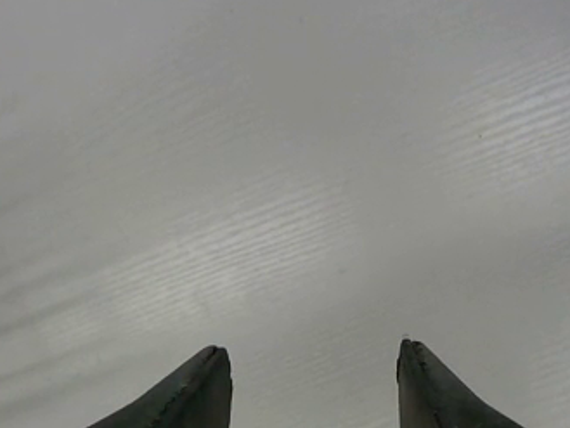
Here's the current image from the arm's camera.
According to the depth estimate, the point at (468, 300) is 321 millimeters from the camera.
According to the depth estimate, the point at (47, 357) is 382 millimeters from the camera.
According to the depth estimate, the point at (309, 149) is 341 millimeters from the camera.
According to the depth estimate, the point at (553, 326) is 310 millimeters from the camera.
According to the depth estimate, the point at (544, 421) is 312 millimeters from the camera.
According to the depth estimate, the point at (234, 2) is 349 millimeters from the camera.
